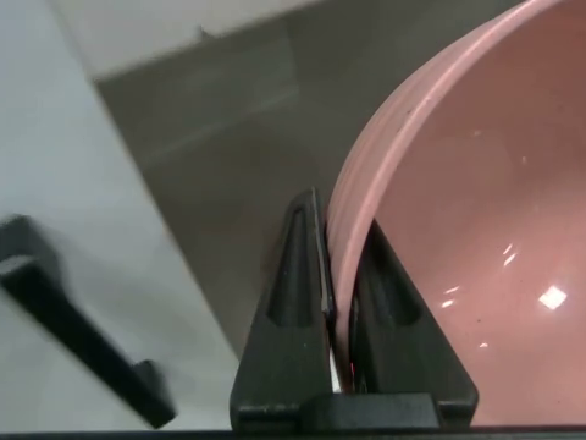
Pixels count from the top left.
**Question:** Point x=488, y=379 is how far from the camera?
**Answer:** Point x=488, y=379 sits 15.5 cm from the camera.

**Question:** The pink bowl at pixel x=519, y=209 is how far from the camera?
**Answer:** The pink bowl at pixel x=519, y=209 sits 16.3 cm from the camera.

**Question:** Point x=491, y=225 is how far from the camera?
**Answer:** Point x=491, y=225 sits 16.3 cm from the camera.

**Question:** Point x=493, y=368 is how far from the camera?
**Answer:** Point x=493, y=368 sits 15.7 cm from the camera.

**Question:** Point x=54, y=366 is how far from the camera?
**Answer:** Point x=54, y=366 sits 17.8 cm from the camera.

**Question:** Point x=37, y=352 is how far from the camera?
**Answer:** Point x=37, y=352 sits 17.0 cm from the camera.

